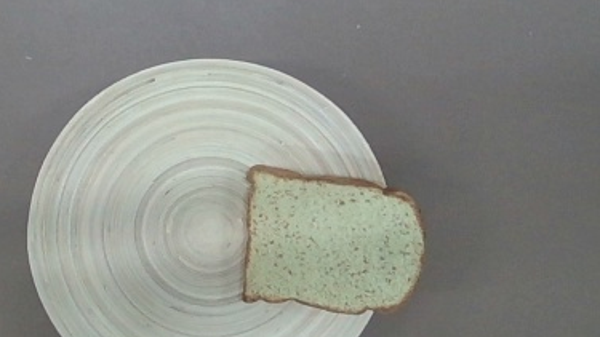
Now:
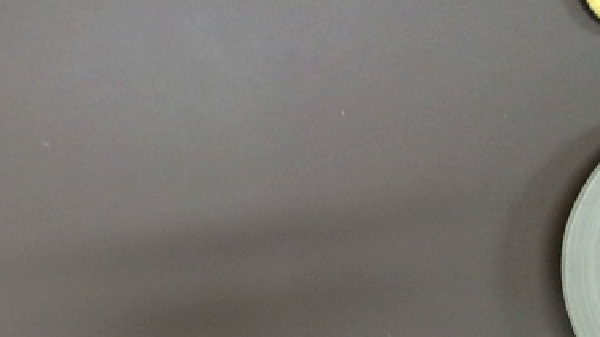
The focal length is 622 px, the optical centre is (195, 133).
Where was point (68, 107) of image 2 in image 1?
[54, 17]
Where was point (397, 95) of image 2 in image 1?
[417, 7]
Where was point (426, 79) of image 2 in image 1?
out of view
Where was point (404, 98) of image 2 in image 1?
[424, 11]
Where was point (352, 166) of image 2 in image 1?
[367, 85]
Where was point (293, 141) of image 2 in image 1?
[304, 57]
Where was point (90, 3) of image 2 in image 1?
out of view
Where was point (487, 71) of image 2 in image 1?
out of view
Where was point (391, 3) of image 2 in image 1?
out of view
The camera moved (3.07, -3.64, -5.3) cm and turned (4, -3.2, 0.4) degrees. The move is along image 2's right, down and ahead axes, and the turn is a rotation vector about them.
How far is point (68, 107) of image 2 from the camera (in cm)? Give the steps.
Same point in image 1: (54, 17)
Lens distortion: small
With the camera's turn undone = (54, 17) rotated by (-4, 3.2, -0.4) degrees = (91, 63)
Disparity in y = 63 − 107 = -44 px
Pixels from centre = 63 − 133 = -70 px
Depth = (focal length × move down − pixels from centre × move ahead) / disparity = (622 × (-3.64) − (-70) × (-5.3)) / (-44) = (-2264.08 − 371) / (-44) = -2635.08 / (-44) = 59.9 cm
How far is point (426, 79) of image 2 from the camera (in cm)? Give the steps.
Same point in image 1: out of view, so can't triangulate
Estimated depth ≈ 57.0 cm
